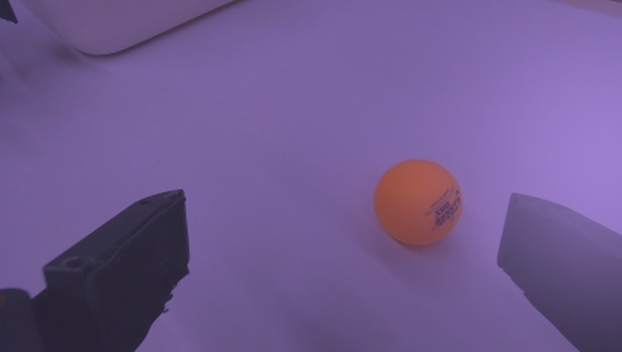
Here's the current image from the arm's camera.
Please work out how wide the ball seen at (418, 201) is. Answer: 38 mm
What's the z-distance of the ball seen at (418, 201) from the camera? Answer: 133 mm
